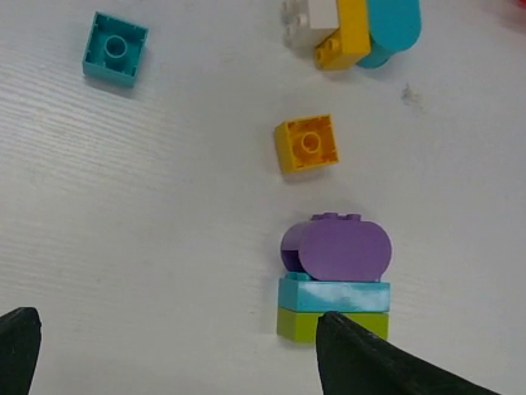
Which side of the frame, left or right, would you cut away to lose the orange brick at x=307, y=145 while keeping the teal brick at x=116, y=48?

right

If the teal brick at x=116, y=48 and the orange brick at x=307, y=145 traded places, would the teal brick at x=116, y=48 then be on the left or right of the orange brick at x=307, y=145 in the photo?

right

